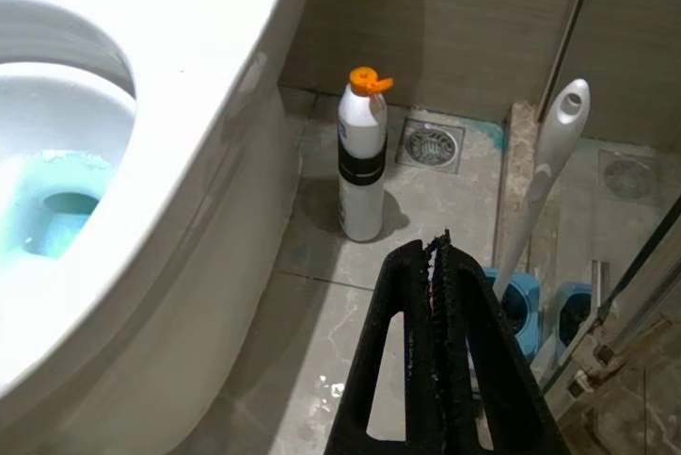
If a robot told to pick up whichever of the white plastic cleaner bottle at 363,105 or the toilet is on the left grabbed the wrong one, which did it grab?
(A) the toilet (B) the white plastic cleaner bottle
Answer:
B
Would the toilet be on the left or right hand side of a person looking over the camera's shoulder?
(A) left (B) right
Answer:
A
